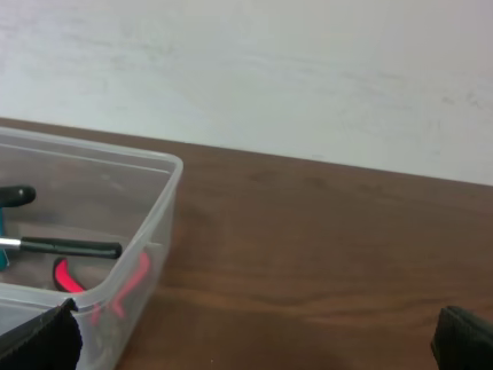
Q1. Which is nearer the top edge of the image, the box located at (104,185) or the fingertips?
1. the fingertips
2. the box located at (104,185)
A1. 2

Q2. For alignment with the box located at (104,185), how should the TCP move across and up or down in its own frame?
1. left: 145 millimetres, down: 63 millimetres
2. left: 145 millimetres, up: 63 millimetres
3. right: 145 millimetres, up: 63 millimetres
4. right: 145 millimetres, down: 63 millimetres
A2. 1

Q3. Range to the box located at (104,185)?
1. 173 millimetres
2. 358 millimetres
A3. 2

